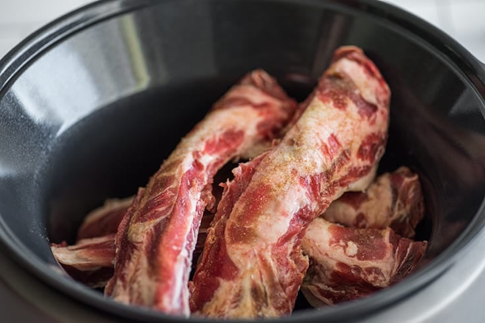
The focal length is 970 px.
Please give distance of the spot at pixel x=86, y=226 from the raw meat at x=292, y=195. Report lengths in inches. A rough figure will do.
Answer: ~6 inches
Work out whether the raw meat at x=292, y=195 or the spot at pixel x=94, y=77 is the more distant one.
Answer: the spot at pixel x=94, y=77
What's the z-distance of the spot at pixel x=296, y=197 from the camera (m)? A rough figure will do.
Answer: ~0.49 metres
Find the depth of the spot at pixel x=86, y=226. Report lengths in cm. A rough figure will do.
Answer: ~59 centimetres
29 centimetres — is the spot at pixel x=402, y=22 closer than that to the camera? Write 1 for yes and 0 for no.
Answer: 0
